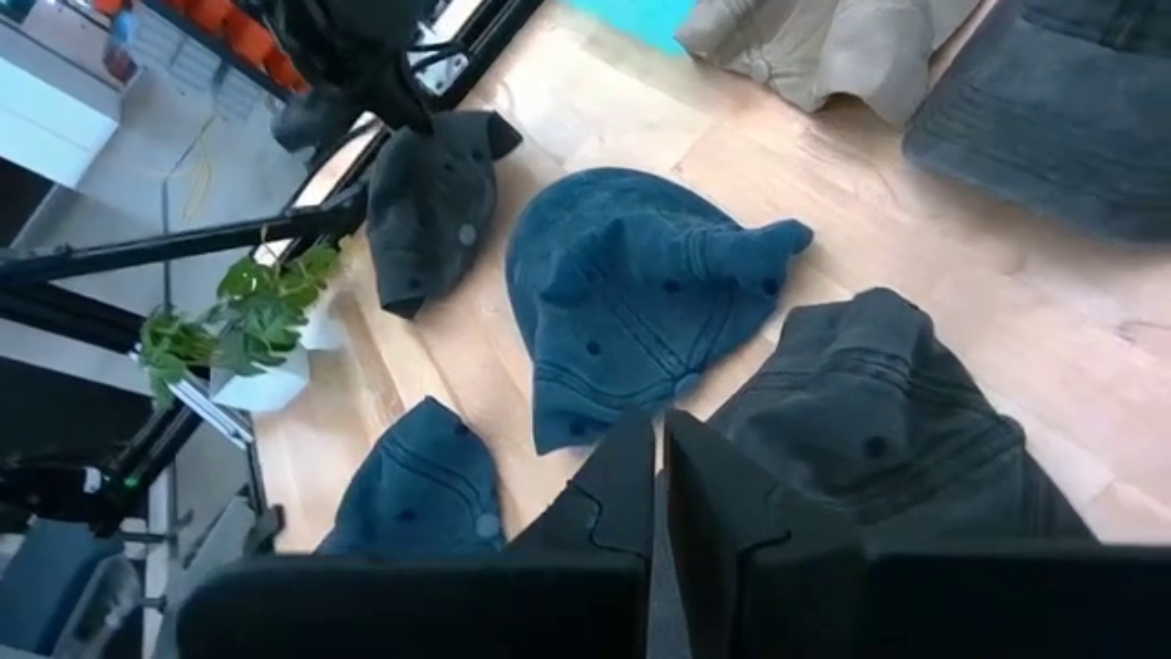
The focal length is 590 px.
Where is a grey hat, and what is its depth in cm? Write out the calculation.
Location: (432, 176)
Endpoints: (390, 312), (461, 112)
Apparent span = sqrt((461 - 390)^2 + (312 - 112)^2) = 212 px
Real span: about 17.8 cm
Distance from the camera = focal length * real span / apparent span = 590 * 17.8 / 212 = 49.5 cm
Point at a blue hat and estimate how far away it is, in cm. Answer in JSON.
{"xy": [644, 280], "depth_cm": 35.9}
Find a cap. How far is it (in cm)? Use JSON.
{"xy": [831, 48], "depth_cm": 32.6}
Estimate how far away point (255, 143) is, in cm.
322.5
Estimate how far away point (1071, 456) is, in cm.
23.9
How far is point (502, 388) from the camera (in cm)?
43.8
